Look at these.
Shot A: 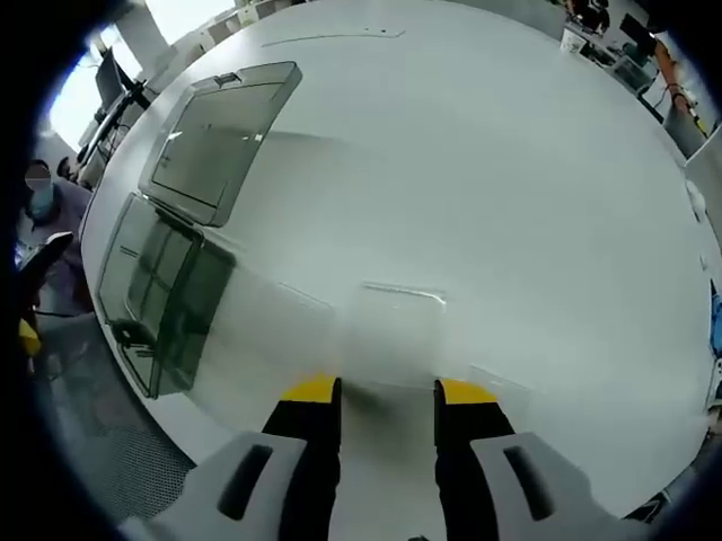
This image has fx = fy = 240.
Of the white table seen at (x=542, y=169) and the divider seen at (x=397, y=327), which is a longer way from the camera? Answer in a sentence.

Comparing how far the white table seen at (x=542, y=169) and the divider seen at (x=397, y=327) are from the camera, the farther is the white table.

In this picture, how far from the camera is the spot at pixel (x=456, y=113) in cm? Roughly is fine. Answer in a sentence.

Looking through the camera, the spot at pixel (x=456, y=113) is about 17 cm away.

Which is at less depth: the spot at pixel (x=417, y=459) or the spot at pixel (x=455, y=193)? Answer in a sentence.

The spot at pixel (x=417, y=459) and the spot at pixel (x=455, y=193) differ in depth, and the closer of them is the spot at pixel (x=417, y=459).

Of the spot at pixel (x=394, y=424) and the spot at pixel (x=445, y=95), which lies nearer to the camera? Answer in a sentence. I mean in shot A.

Checking the spot at pixel (x=394, y=424) against the spot at pixel (x=445, y=95), the one with less depth is the spot at pixel (x=394, y=424).

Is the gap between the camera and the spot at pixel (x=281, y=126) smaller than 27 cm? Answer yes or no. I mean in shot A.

Yes

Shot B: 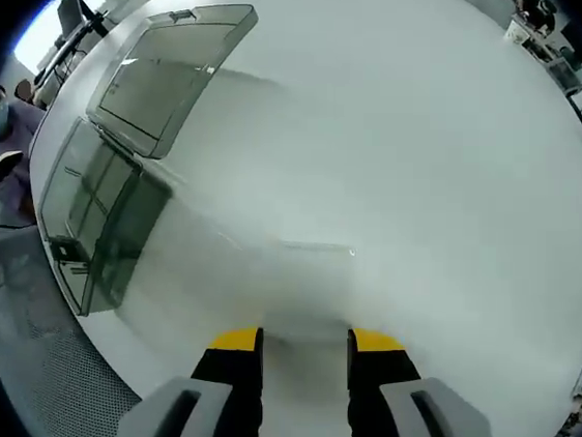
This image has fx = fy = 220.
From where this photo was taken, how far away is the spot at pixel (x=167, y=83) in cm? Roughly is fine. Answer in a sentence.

The spot at pixel (x=167, y=83) sits 11 cm from the camera.

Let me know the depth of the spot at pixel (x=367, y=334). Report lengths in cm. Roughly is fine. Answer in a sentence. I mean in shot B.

Seen from the camera, the spot at pixel (x=367, y=334) lies at a depth of 9 cm.

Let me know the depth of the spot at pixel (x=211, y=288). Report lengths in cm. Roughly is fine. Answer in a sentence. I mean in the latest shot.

The distance between the camera and the spot at pixel (x=211, y=288) comes out to 13 cm.

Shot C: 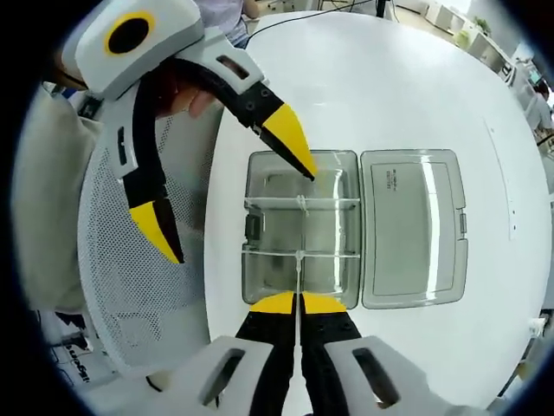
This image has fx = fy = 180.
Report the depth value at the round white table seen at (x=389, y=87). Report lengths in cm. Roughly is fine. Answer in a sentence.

The round white table seen at (x=389, y=87) is at a depth of 24 cm.

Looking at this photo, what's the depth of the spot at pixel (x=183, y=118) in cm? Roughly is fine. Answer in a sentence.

In this image, the depth of the spot at pixel (x=183, y=118) is roughly 22 cm.

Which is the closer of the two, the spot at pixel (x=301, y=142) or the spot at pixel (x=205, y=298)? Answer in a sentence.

Between the spot at pixel (x=205, y=298) and the spot at pixel (x=301, y=142), the nearer to the camera turns out to be the spot at pixel (x=301, y=142).

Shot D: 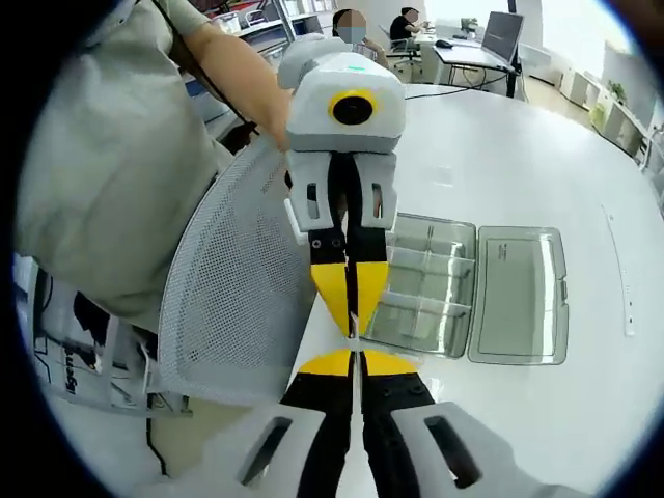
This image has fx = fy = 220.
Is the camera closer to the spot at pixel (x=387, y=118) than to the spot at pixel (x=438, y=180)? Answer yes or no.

Yes

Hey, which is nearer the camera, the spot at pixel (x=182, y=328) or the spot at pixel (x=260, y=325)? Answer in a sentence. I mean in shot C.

Of the two, the spot at pixel (x=182, y=328) and the spot at pixel (x=260, y=325), the one nearest the camera is the spot at pixel (x=260, y=325).

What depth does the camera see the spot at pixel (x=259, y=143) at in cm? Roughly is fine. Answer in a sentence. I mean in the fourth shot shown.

The spot at pixel (x=259, y=143) is at a depth of 27 cm.

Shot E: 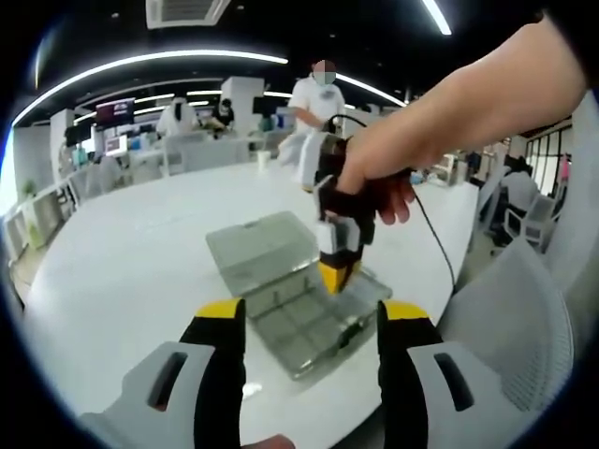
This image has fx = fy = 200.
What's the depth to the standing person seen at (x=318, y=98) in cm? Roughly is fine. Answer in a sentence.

The distance from the camera to the standing person seen at (x=318, y=98) is 144 cm.

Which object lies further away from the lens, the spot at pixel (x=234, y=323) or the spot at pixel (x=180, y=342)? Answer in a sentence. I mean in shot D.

Checking the spot at pixel (x=234, y=323) against the spot at pixel (x=180, y=342), the farther from the camera turns out to be the spot at pixel (x=234, y=323).

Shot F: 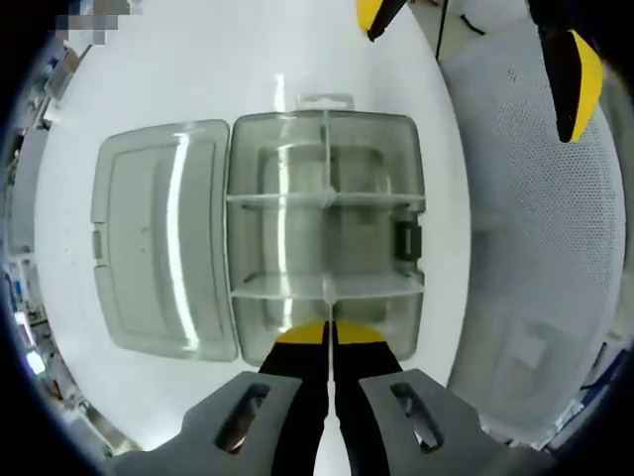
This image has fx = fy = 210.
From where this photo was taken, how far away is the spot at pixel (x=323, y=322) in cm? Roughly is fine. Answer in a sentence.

Along the camera's viewing axis, the spot at pixel (x=323, y=322) is 10 cm out.

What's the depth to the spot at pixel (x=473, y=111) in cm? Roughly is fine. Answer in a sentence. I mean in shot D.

From the lens, the spot at pixel (x=473, y=111) is about 44 cm away.

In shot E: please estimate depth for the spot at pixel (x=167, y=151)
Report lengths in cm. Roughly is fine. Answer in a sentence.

The distance between the camera and the spot at pixel (x=167, y=151) comes out to 139 cm.

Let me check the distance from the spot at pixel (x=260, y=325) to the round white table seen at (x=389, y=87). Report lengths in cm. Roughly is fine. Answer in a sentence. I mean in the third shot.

The estimated distance from the round white table seen at (x=389, y=87) to the spot at pixel (x=260, y=325) is 38 cm.

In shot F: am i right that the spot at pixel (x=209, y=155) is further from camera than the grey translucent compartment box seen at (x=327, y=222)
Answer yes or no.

No

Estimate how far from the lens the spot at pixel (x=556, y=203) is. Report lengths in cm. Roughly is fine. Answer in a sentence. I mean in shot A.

The depth of the spot at pixel (x=556, y=203) is 15 cm.

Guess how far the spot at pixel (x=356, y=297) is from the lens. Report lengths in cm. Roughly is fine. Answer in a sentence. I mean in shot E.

From the look of it, the spot at pixel (x=356, y=297) is 28 cm from the camera.

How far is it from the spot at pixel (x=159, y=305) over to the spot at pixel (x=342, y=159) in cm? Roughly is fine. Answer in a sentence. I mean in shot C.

As the crow flies, the spot at pixel (x=159, y=305) to the spot at pixel (x=342, y=159) is 30 cm.

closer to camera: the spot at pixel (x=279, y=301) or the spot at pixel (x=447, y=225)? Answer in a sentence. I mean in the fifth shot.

Of the spot at pixel (x=447, y=225) and the spot at pixel (x=279, y=301), the one nearer the lens is the spot at pixel (x=279, y=301).

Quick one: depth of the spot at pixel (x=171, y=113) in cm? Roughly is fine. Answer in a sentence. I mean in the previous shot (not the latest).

The spot at pixel (x=171, y=113) appears at a camera distance of 158 cm.

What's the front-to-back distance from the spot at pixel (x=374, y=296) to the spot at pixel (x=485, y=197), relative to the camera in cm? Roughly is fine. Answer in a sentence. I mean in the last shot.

How much farther the spot at pixel (x=485, y=197) is than the spot at pixel (x=374, y=296) from the camera: 6 cm.

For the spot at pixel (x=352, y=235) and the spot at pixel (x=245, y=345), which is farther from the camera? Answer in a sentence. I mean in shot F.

When the spot at pixel (x=352, y=235) and the spot at pixel (x=245, y=345) are compared by camera distance, the farther is the spot at pixel (x=352, y=235).

